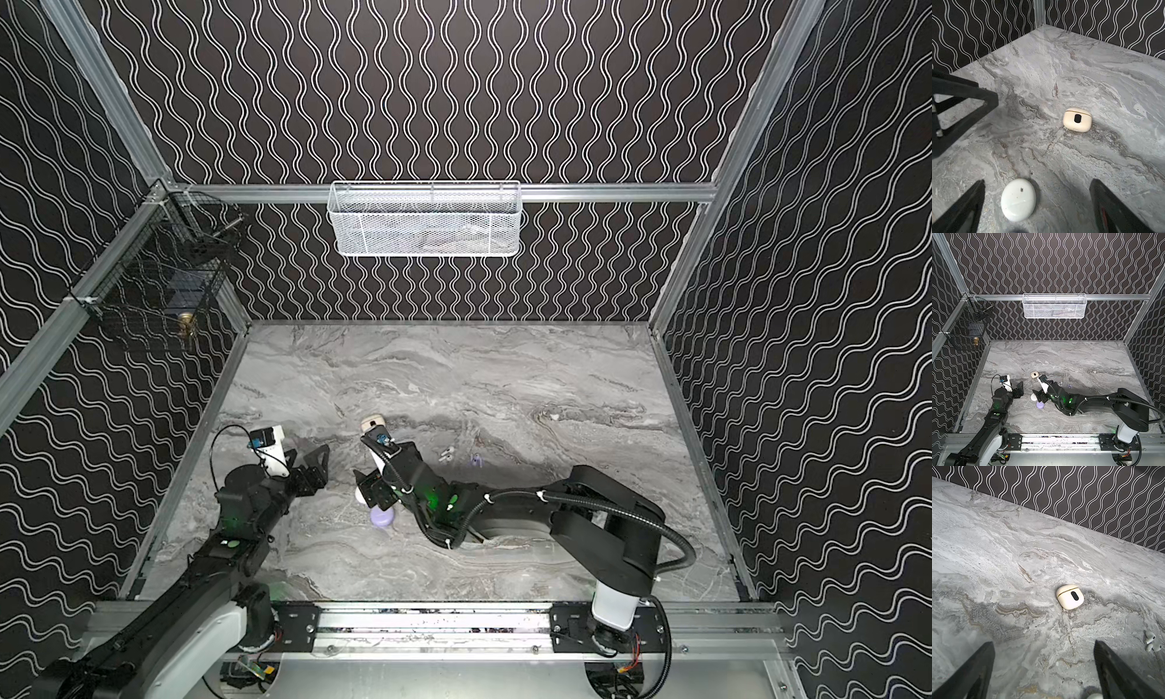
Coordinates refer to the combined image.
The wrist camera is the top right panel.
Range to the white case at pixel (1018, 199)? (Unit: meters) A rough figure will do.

Approximately 0.18 meters.

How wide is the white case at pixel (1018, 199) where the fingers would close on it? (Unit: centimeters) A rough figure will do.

Approximately 5 centimeters.

